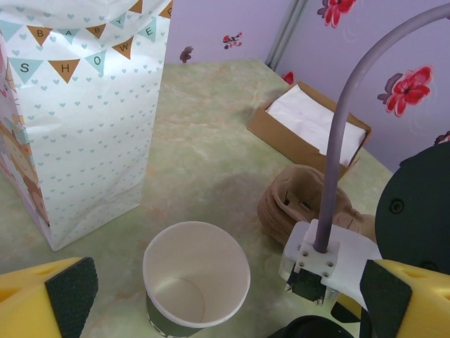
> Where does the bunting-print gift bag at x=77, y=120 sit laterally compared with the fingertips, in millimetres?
Relative to the jaws, the side-to-side position of the bunting-print gift bag at x=77, y=120 is 113 millimeters left.
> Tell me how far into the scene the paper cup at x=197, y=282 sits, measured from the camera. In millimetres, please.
The paper cup at x=197, y=282 sits 318 millimeters from the camera.
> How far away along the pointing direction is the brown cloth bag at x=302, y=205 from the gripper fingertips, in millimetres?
Along the gripper's pointing direction, the brown cloth bag at x=302, y=205 lies ahead of the fingertips by 260 millimeters.
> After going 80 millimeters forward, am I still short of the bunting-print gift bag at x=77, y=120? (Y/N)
Y
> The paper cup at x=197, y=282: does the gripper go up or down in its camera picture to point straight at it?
In the camera picture, the vertical way to aim at the paper cup at x=197, y=282 is down.
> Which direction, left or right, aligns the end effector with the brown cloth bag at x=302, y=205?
Horizontally, the brown cloth bag at x=302, y=205 is offset from the gripper to the right.
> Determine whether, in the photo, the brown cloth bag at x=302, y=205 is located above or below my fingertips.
The brown cloth bag at x=302, y=205 appears above the fingertips in the photo.
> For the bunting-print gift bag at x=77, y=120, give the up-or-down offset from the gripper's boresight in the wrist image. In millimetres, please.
In the wrist view, the vertical jog that puts the tool tip in line with the bunting-print gift bag at x=77, y=120 is 4 millimeters up.
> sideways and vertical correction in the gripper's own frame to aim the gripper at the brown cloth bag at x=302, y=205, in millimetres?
In the gripper's frame, pointing the fingers straight at the brown cloth bag at x=302, y=205 calls for a shift of 107 millimeters right and 171 millimeters down.
